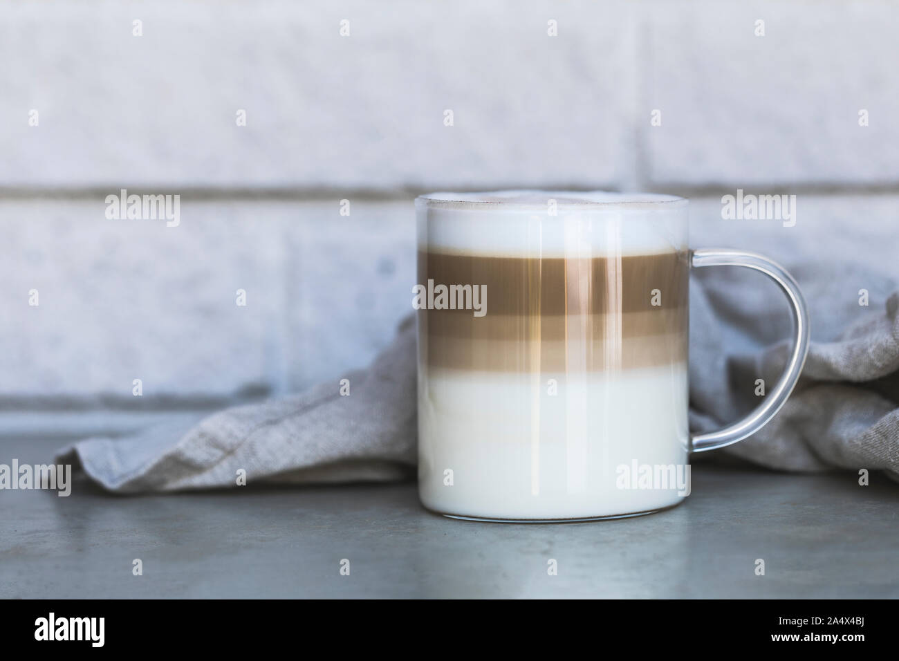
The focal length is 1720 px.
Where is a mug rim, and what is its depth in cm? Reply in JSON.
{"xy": [561, 200], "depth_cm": 53.8}
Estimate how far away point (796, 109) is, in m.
0.667
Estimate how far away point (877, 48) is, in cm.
66.4
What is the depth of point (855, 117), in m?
0.667
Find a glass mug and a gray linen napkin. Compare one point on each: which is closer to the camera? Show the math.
Glass mug: pixel (563, 352), depth ≈ 50.9 cm
Gray linen napkin: pixel (275, 438), depth ≈ 57.2 cm
Depths: 50.9 < 57.2
Answer: glass mug
